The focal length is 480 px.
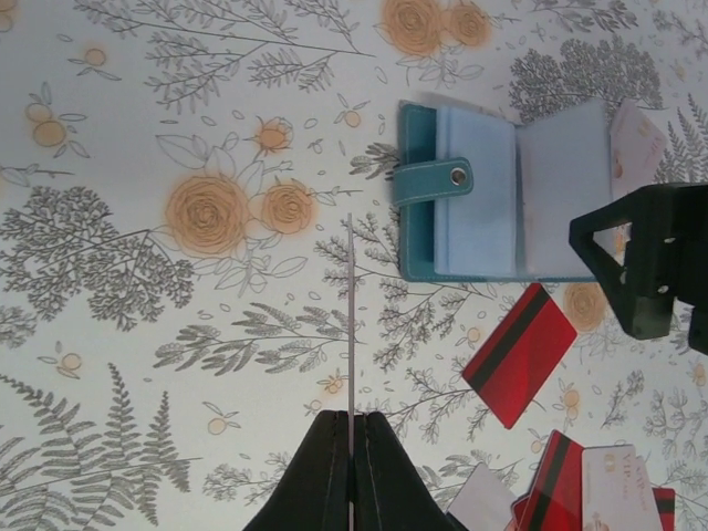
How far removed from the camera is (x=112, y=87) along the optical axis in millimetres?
222

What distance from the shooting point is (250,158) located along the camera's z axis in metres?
0.25

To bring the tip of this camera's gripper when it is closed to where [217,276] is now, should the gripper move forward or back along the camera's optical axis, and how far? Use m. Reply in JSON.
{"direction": "forward", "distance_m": 0.143}

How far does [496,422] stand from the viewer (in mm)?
303

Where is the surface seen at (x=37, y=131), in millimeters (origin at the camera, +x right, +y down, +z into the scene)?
(-142, -60, 209)

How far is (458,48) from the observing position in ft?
0.99

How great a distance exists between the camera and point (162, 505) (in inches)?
8.78

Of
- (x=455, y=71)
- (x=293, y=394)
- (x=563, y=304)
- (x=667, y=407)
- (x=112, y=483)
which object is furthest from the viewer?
(x=667, y=407)

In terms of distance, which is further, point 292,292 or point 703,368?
point 703,368

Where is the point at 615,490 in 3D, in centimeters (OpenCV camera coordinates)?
(18.4, 15.9, 33.9)

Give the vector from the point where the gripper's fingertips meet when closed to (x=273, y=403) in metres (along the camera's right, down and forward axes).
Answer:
(-0.041, 0.037, 0.151)

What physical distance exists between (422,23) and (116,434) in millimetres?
282

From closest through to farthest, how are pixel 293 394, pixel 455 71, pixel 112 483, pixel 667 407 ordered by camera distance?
pixel 112 483
pixel 293 394
pixel 455 71
pixel 667 407

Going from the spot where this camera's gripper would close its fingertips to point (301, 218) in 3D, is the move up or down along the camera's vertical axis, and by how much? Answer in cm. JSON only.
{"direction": "up", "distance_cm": 5.9}

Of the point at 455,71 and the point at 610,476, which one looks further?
the point at 610,476

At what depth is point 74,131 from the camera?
0.21 m

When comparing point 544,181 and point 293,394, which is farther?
point 544,181

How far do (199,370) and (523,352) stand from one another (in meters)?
0.20

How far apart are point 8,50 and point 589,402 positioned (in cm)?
39.1

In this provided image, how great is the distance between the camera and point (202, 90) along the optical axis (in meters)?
0.24

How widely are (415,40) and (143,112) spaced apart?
165 mm

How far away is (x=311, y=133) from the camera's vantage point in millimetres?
261

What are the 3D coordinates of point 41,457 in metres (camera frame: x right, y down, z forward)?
(-0.137, 0.084, 0.204)

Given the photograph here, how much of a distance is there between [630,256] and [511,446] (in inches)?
6.15

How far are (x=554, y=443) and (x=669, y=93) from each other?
289mm

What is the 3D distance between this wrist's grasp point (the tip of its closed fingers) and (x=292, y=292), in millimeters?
162

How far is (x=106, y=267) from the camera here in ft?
0.71
